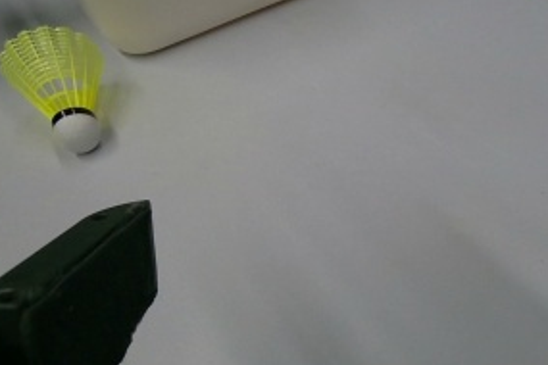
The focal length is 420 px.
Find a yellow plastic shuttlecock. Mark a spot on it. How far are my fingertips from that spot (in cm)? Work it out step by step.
Where the fingertips would meet: pixel (349, 206), depth ≈ 11.2 cm
Yellow plastic shuttlecock: pixel (52, 62), depth ≈ 27.4 cm
Ahead = object depth - fingertip depth = 27.4 - 11.2 = 16.2 cm
Right of the fingertips ≈ -18.3 cm
Down from the fingertips ≈ -8.6 cm
Straight-line distance = √(ahead² + right² + down²) = √(16.2² + (-18.3)² + (-8.6)²) = 25.9 cm
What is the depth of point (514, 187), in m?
0.230
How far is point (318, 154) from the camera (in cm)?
26.1
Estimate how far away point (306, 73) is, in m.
0.320
